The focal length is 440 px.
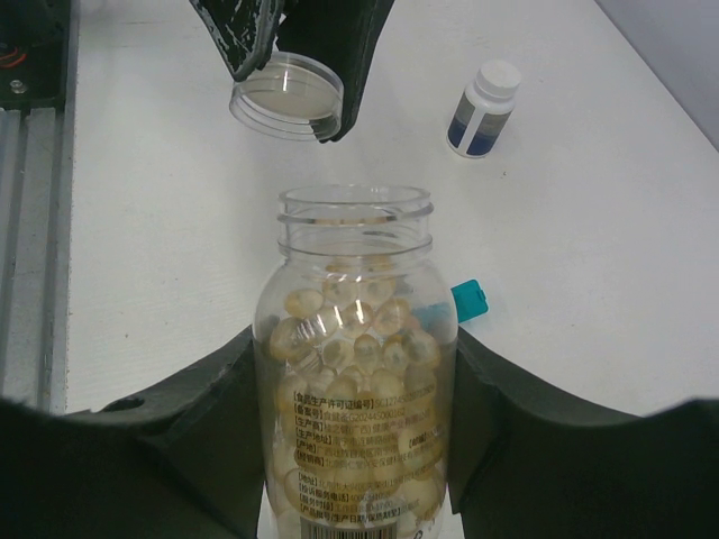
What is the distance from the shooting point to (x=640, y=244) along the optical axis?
436 mm

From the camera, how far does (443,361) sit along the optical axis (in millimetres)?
104

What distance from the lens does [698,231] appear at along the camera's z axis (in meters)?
0.455

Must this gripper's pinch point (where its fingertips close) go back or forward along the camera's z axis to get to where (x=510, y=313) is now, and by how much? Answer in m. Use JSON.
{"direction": "forward", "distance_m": 0.229}

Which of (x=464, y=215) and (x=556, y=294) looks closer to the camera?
(x=556, y=294)

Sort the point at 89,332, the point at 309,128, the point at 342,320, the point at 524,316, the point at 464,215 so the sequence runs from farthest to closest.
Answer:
1. the point at 464,215
2. the point at 524,316
3. the point at 89,332
4. the point at 309,128
5. the point at 342,320

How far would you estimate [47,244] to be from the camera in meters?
0.353

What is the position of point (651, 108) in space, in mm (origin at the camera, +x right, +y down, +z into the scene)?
(368, -209, 549)

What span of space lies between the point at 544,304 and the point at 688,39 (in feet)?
1.529

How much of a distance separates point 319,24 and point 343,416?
0.534 ft

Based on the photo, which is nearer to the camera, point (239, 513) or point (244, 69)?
point (239, 513)

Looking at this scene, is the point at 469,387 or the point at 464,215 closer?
the point at 469,387

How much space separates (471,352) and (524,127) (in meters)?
0.460

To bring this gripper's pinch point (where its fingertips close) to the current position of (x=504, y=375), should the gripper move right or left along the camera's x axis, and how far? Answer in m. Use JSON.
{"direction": "right", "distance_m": 0.032}

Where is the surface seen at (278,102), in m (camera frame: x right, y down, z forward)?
(-0.028, -0.057, 0.146)

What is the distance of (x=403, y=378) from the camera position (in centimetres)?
9.5

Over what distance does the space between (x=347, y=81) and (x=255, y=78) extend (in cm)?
4.3

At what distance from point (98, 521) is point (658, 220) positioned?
53.8 centimetres

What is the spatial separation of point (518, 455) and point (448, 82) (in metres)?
0.521

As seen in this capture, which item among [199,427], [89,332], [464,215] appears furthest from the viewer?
[464,215]

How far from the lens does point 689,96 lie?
1.889 feet

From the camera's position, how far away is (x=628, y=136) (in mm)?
516

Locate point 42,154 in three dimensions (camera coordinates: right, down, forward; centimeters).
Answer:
(-29.1, -10.8, 39.4)

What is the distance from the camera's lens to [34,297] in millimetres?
332

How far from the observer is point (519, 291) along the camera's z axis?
0.390m

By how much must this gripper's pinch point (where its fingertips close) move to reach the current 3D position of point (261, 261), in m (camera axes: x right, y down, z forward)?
(-0.083, -0.027, 0.220)

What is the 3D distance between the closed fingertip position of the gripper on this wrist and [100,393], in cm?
24.8
